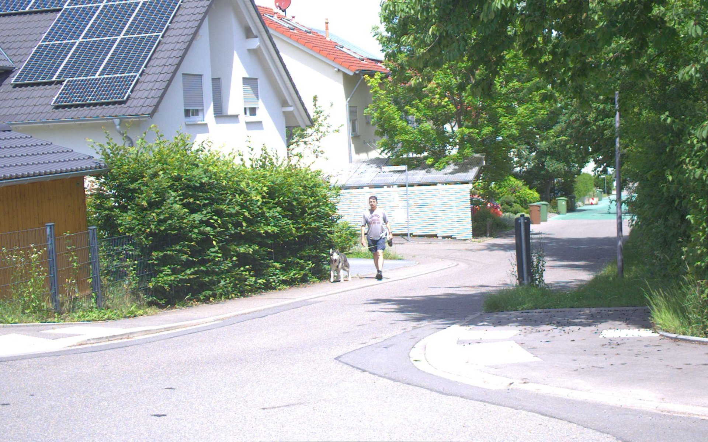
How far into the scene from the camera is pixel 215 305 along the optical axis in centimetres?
1935

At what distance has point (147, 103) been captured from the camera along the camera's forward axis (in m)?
27.6

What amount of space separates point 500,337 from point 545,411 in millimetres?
4454

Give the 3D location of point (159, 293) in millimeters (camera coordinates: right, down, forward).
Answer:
(-2841, 1128, 18689)

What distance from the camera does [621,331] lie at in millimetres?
13309

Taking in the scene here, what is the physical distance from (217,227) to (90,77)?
1005 centimetres

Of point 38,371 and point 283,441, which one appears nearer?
point 283,441

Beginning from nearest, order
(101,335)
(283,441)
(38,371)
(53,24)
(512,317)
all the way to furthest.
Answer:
(283,441)
(38,371)
(101,335)
(512,317)
(53,24)

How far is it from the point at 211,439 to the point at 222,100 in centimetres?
2483

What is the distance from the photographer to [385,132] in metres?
56.1

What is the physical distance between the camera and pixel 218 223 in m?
20.4

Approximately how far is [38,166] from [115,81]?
11657 millimetres

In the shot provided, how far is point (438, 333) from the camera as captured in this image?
14.5 metres

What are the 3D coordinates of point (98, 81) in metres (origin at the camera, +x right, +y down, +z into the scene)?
(-5.68, -3.00, 28.31)

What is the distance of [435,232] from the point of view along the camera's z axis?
156 ft

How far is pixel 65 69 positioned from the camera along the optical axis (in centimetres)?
2944

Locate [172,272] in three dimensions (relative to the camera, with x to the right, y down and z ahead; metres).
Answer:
(-2.64, 0.83, 18.65)

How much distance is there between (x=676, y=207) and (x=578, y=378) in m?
5.50

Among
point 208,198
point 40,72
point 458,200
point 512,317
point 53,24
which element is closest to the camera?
point 512,317

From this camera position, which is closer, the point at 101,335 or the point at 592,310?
the point at 101,335

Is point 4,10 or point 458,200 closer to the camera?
point 4,10

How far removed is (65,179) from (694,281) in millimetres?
8493

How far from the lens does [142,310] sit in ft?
56.3
